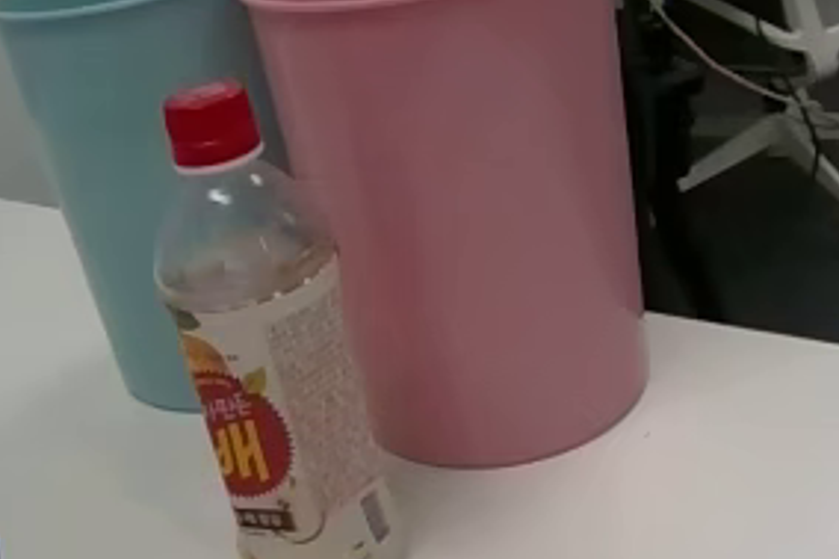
If a gripper carried one of them right in front of its camera, which would leave less of the scene visible, the cap seen at (214, 125) or the bottle seen at (252, 288)? Answer in JSON. Answer: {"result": "the bottle"}
Which side of the image has the bottle seen at (252, 288) in it, left or right? Answer in JSON. Answer: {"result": "left"}
If each were laid down on its own shelf, which would need the longer shelf, the bottle seen at (252, 288) or the cap seen at (214, 125)? Answer in JSON. Answer: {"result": "the bottle"}
If this photo were printed mirror-reversed across a two-page spread, which page would the cap seen at (214, 125) be on, right or left? Answer in JSON. Answer: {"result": "right"}
